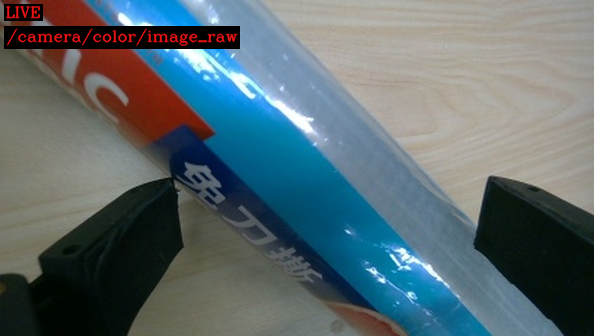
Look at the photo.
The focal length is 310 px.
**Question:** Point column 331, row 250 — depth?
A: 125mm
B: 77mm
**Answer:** B

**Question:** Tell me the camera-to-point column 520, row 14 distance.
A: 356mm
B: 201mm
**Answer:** B

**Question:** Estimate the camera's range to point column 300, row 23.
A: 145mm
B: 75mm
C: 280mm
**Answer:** A

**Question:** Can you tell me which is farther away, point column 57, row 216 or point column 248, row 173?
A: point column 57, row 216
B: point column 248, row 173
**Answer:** A

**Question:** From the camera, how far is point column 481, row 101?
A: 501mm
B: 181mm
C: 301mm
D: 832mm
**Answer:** B

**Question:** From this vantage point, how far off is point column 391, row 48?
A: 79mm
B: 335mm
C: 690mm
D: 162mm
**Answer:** D

